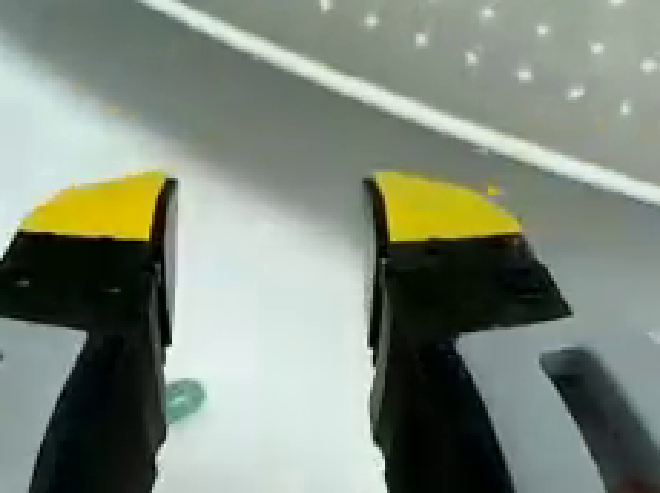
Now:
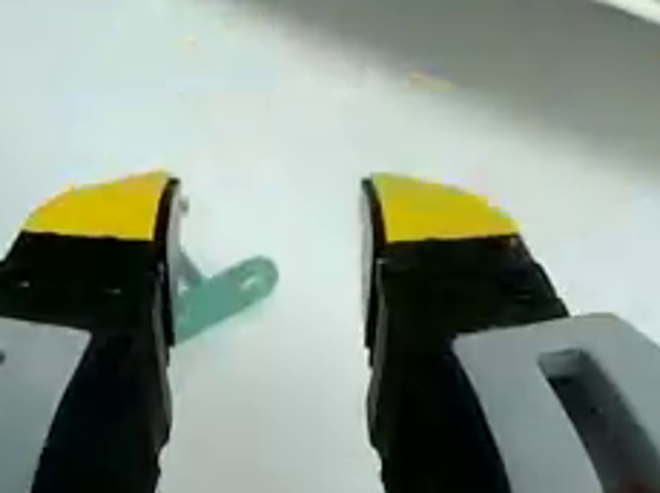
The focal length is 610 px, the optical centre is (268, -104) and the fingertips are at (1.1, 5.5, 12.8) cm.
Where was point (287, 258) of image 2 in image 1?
[211, 383]
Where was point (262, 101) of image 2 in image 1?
[194, 240]
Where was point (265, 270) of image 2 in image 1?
[193, 391]
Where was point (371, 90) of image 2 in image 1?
[293, 232]
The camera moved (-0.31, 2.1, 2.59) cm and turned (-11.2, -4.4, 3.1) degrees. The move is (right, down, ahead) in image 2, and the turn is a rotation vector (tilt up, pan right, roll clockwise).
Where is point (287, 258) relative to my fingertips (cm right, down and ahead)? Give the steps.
Same point in image 1: (211, 383)
Lens distortion: too large to triangulate
Estimated depth: about 16.5 cm
Right of the camera: about 0.6 cm
Down from the camera: about 11.2 cm
Offset = (right, down, depth) - fingertips = (0.6, 11.2, 16.5) - (1.1, 5.5, 12.8) = (-0.5, 5.7, 3.7) cm
If I closed now, would that point be between the fingertips? no
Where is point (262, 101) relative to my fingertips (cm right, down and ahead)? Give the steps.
Same point in image 1: (194, 240)
Lens distortion: too large to triangulate
Estimated depth: about 21.3 cm
Right of the camera: about -0.2 cm
Down from the camera: about 7.5 cm
Offset = (right, down, depth) - fingertips = (-0.2, 7.5, 21.3) - (1.1, 5.5, 12.8) = (-1.3, 2.0, 8.5) cm
If I closed now, would that point be between the fingertips? no
